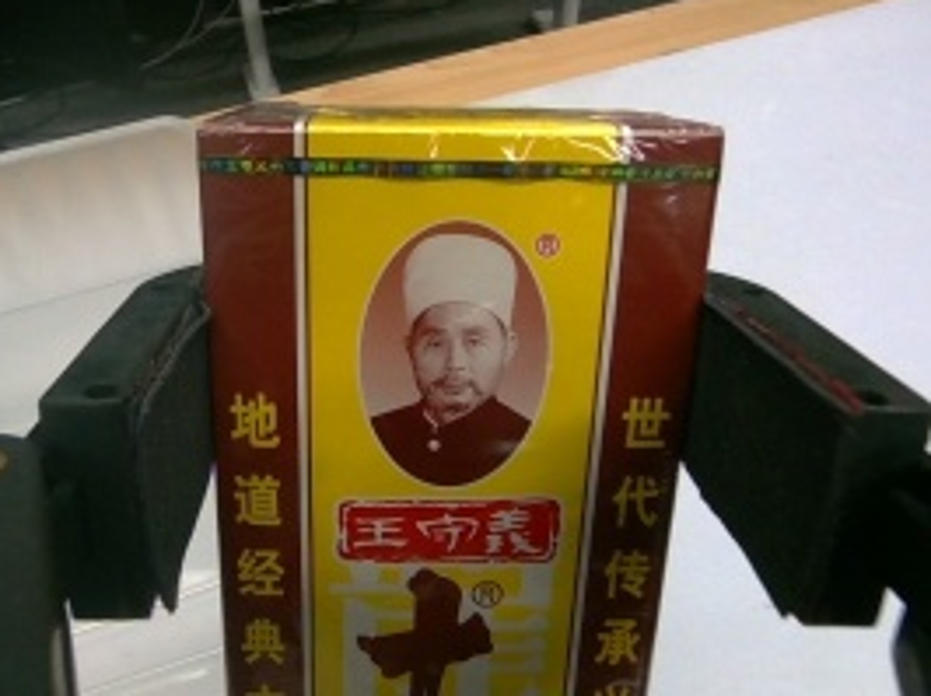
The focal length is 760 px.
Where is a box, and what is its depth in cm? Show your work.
Location: (456, 250)
Endpoints: (215, 400), (687, 400)
Apparent size = 687 - 215 = 472 px
Actual size ≈ 5.5 cm
Distance from the camera = focal length × actual size / apparent size = 760 × 5.5 / 472 = 8.9 cm
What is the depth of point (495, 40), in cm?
176.5
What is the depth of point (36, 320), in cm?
23.7
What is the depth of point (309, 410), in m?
0.088
